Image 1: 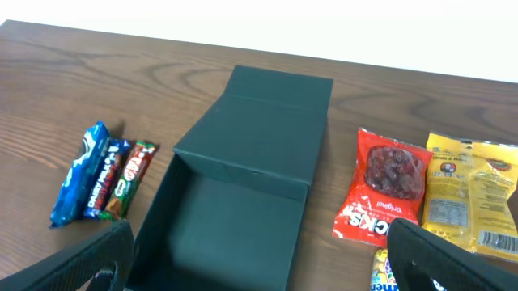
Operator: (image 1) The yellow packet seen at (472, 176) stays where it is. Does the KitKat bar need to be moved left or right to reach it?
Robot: right
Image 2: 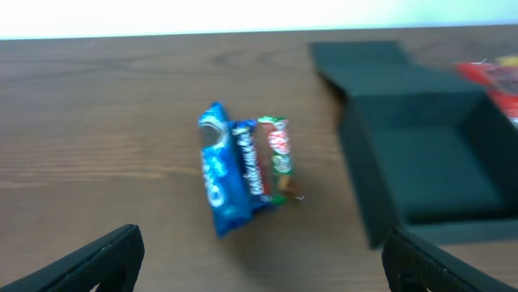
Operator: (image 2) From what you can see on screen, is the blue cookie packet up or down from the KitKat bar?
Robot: down
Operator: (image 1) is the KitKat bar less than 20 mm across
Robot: no
